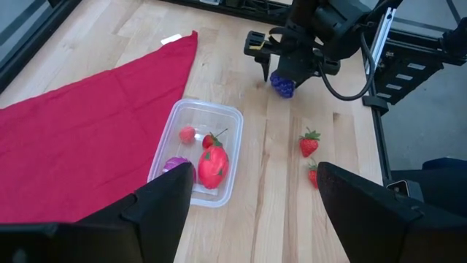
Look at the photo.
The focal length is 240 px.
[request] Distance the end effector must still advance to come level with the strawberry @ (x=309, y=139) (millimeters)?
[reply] About 307 mm, forward only.
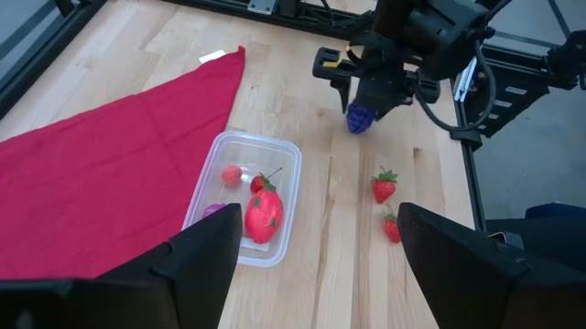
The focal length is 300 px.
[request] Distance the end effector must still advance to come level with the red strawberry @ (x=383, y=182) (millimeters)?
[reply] About 305 mm, forward only.
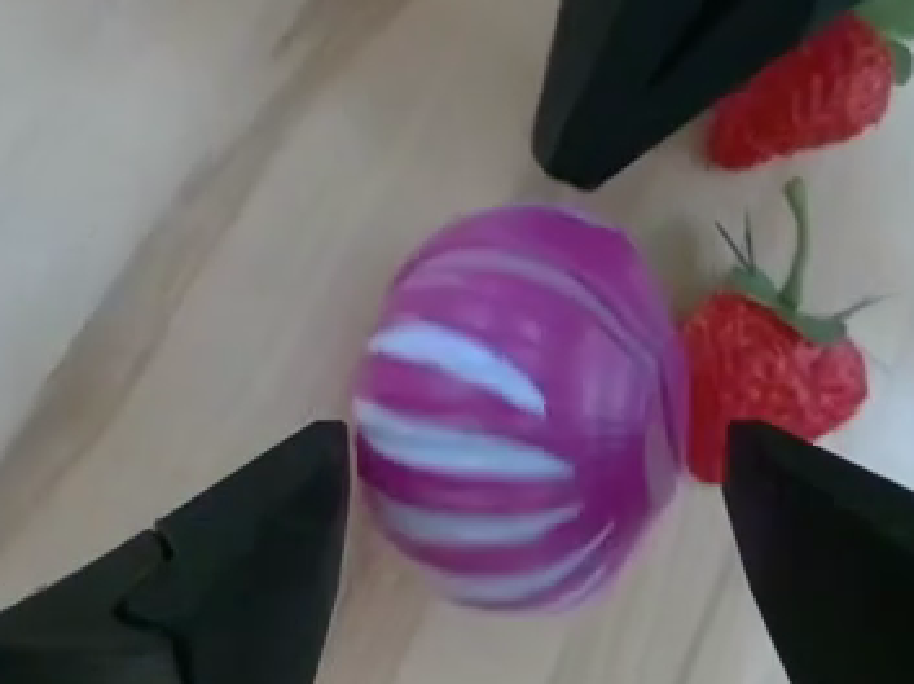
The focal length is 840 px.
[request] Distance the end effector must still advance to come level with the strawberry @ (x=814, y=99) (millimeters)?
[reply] About 59 mm, forward only.
